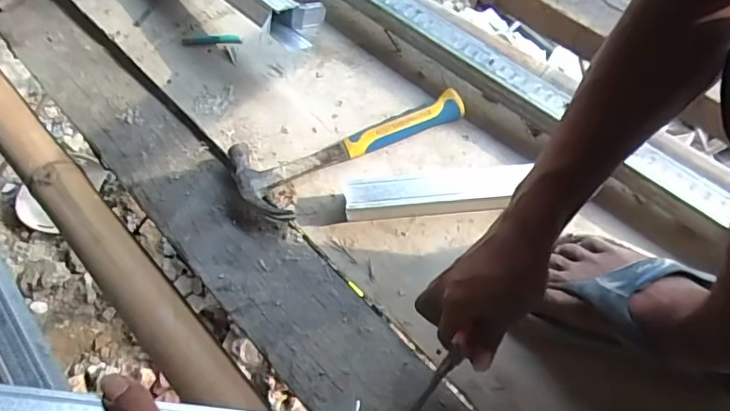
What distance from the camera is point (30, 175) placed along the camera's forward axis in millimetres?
678

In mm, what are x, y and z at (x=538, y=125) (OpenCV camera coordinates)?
(201, -93, 618)

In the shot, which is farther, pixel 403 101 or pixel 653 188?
pixel 403 101

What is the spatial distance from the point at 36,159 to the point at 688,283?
0.767 meters

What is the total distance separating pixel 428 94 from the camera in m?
0.669

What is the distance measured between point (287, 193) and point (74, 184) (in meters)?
0.281

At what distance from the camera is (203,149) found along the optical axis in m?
0.665

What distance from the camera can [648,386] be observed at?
505mm

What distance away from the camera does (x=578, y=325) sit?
1.660 feet

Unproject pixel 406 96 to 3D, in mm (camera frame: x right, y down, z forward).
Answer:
(53, -138, 672)

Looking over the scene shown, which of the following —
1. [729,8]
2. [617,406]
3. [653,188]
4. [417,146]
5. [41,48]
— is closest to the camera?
[729,8]

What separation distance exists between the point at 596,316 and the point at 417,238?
194mm

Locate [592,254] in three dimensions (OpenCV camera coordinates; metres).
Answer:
(0.227, 0.049, 0.528)

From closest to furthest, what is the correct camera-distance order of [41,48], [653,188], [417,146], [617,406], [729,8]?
1. [729,8]
2. [617,406]
3. [653,188]
4. [417,146]
5. [41,48]

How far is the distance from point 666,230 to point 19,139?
0.820 meters

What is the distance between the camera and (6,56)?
780 mm

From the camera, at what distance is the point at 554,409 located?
0.505 meters

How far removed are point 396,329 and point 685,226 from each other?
32.4cm

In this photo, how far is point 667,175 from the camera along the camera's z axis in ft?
1.793

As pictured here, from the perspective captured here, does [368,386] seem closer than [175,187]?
Yes

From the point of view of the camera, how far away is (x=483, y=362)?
0.417 meters

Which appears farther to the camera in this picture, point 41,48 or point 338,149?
point 41,48

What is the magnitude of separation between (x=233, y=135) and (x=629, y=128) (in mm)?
454
